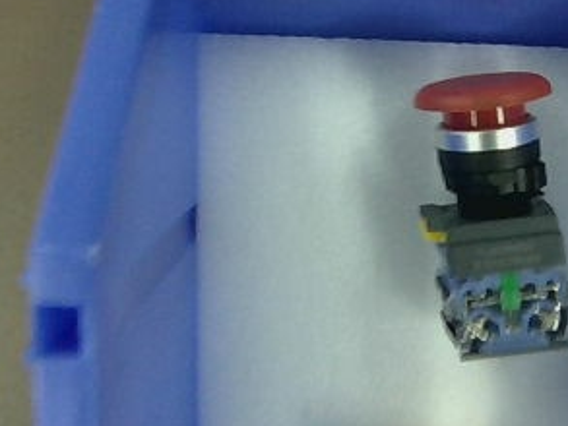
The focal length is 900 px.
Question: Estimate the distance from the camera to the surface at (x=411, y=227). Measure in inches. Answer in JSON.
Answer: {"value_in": 11.1}

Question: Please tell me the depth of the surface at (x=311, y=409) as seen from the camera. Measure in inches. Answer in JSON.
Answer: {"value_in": 11.5}

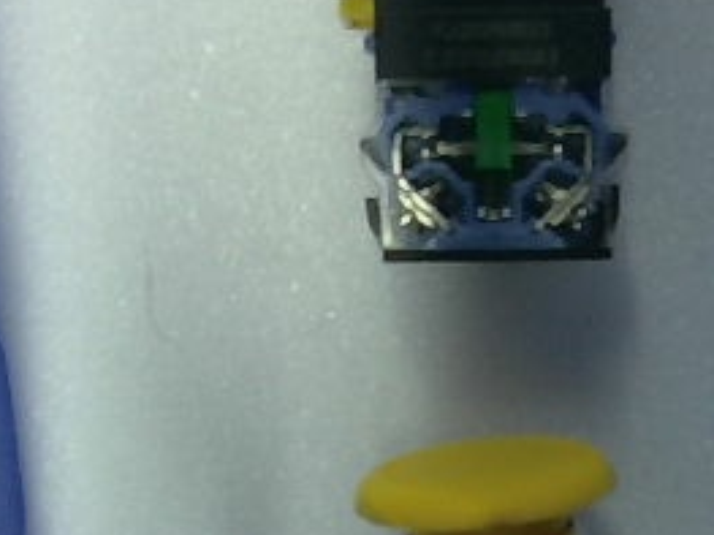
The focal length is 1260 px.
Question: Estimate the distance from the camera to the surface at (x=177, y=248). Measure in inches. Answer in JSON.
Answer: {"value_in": 8.2}

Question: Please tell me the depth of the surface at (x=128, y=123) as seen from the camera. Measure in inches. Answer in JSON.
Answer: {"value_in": 8.2}

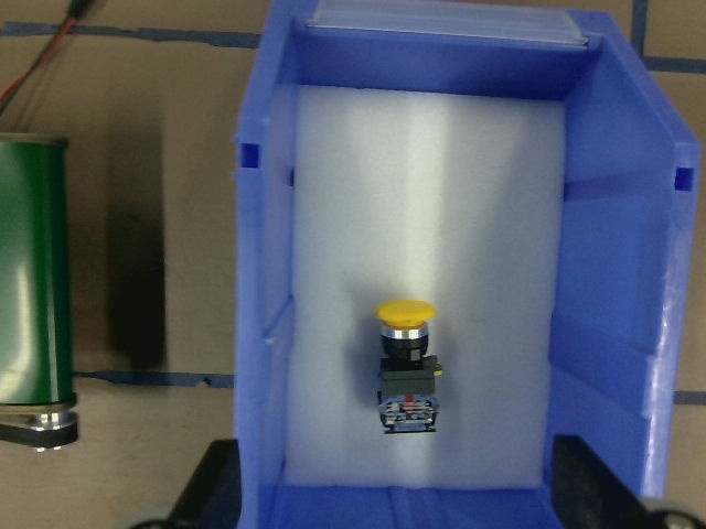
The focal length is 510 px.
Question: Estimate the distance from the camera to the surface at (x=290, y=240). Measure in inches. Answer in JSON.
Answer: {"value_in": 12.8}

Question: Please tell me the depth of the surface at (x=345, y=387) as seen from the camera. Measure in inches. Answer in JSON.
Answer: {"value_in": 13.4}

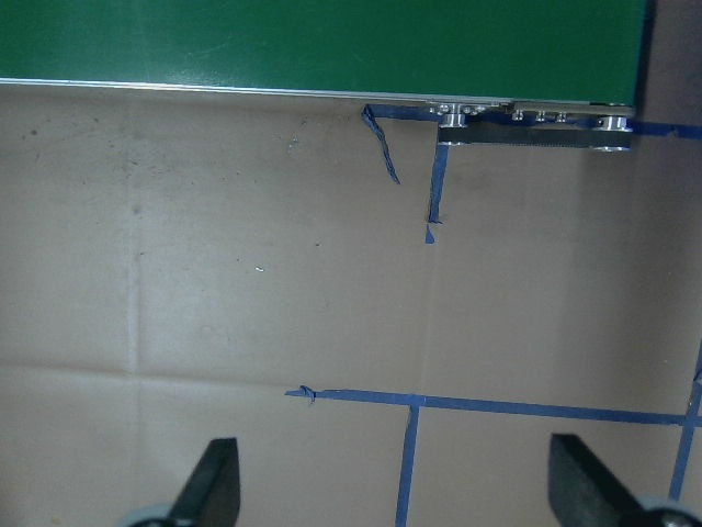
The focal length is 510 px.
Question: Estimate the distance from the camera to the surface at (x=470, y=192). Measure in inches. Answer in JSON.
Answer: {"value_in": 16.3}

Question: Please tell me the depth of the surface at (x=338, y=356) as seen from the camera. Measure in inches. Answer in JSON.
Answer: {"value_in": 17.4}

